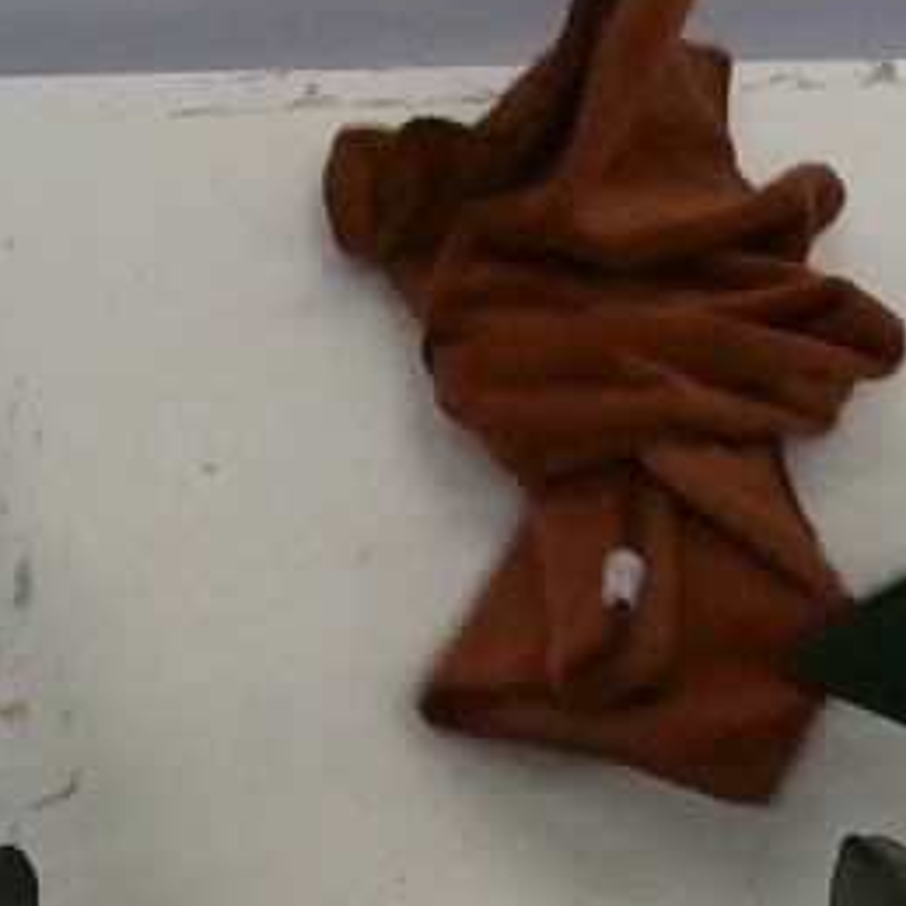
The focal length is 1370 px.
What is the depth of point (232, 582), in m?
0.42
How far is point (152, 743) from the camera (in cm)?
40.1
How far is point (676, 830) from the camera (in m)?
0.41
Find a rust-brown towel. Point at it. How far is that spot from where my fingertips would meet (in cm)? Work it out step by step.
Where the fingertips would meet: pixel (437, 863), depth ≈ 14.8 cm
Rust-brown towel: pixel (624, 309), depth ≈ 43.4 cm
Ahead = object depth - fingertip depth = 43.4 - 14.8 = 28.6 cm
Right of the fingertips ≈ 4.4 cm
Down from the fingertips ≈ -12.9 cm
Distance = sqrt(ahead^2 + right^2 + down^2) = sqrt(28.6^2 + 4.4^2 + (-12.9)^2) = 31.7 cm
